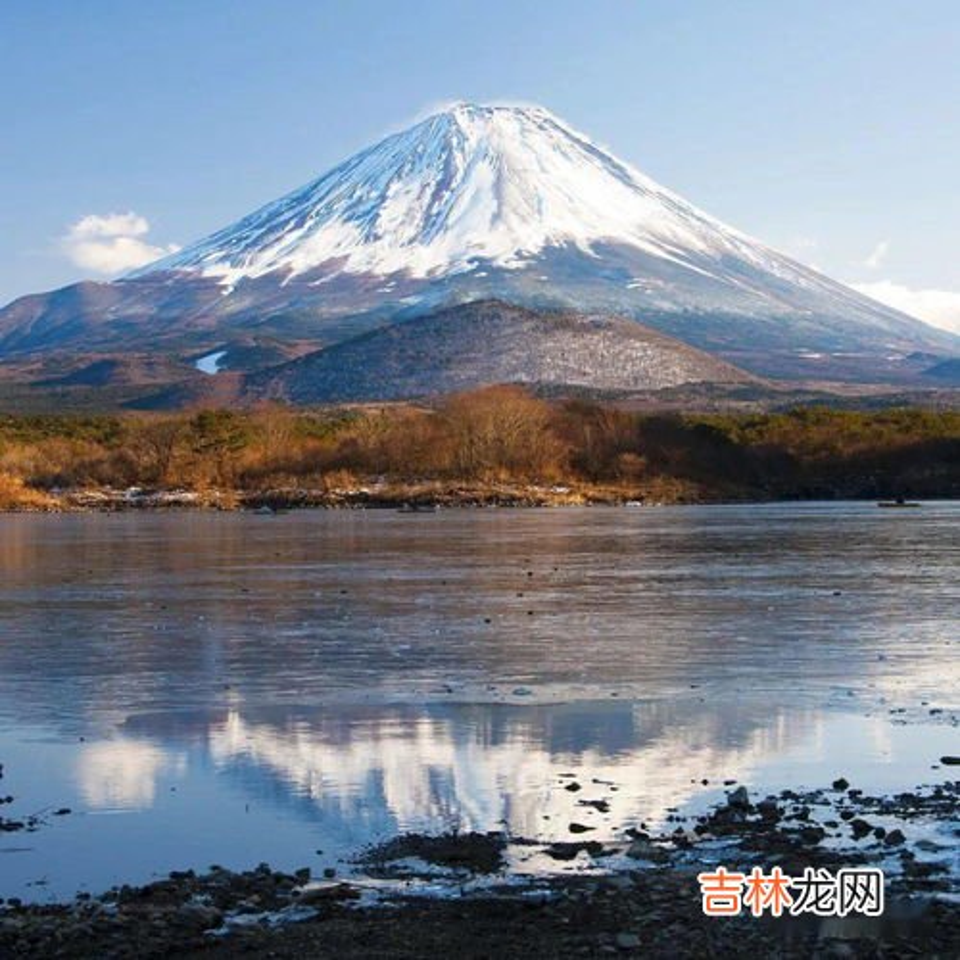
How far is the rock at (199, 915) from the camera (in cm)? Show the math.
Edge pixels: (180, 913), (222, 920)
True size: about 20.2 cm
Size in the image = sqrt((222 - 180)^2 + (920 - 913)^2) = 43 px
Focal length: about 1600 px
Distance = focal length * true size / size in the image = 1600 * 20.2 / 43 = 751.6 cm
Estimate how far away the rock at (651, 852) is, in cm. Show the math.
Edge pixels: (629, 846), (669, 856)
True size: about 21.9 cm
Size in the image = sqrt((669 - 629)^2 + (856 - 846)^2) = 41 px
Distance = focal length * true size / size in the image = 1600 * 21.9 / 41 = 854.6 cm
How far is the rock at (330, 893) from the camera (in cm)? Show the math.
Edge pixels: (300, 901), (359, 890)
True size: about 29.5 cm
Size in the image = sqrt((359 - 300)^2 + (901 - 890)^2) = 60 px
Distance = focal length * true size / size in the image = 1600 * 29.5 / 60 = 786.7 cm
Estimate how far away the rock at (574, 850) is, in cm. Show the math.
Edge pixels: (544, 853), (604, 850)
True size: about 32.2 cm
Size in the image = sqrt((604 - 544)^2 + (853 - 850)^2) = 60 px
Distance = focal length * true size / size in the image = 1600 * 32.2 / 60 = 858.7 cm
